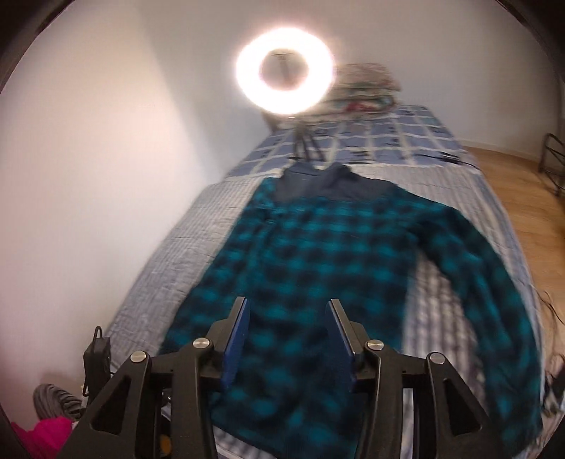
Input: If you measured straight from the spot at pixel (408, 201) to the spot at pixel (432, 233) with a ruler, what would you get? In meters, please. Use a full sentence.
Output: The distance from the spot at pixel (408, 201) to the spot at pixel (432, 233) is 0.126 m.
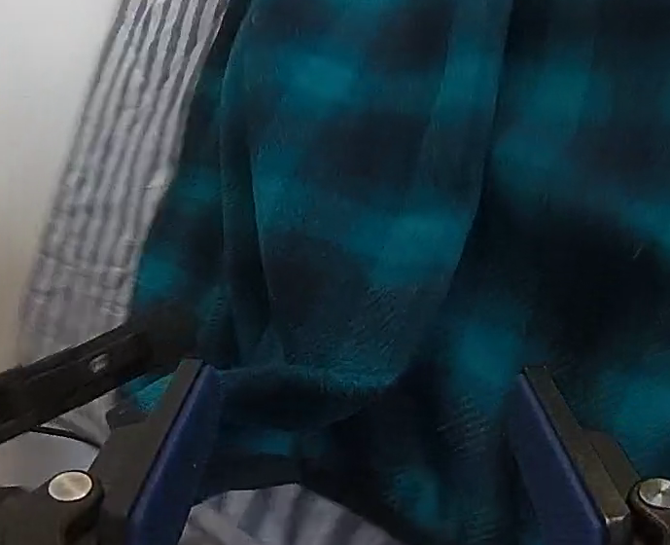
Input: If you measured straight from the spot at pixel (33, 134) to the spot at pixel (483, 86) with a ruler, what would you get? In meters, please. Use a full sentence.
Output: The distance from the spot at pixel (33, 134) to the spot at pixel (483, 86) is 0.458 m.
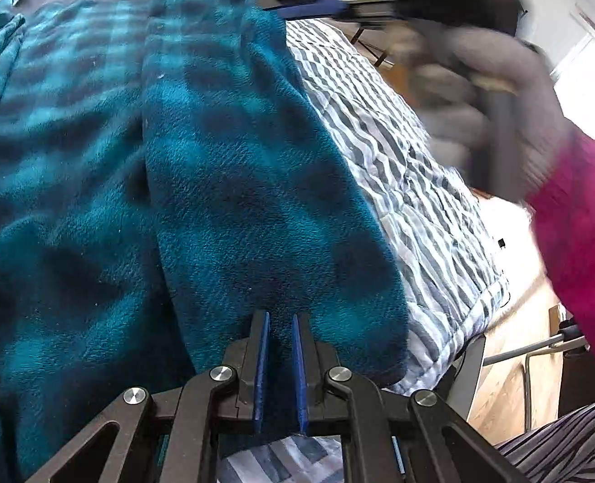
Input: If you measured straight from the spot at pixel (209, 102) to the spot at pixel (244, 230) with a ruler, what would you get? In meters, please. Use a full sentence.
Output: The distance from the spot at pixel (209, 102) to the spot at pixel (244, 230) is 0.103 m.
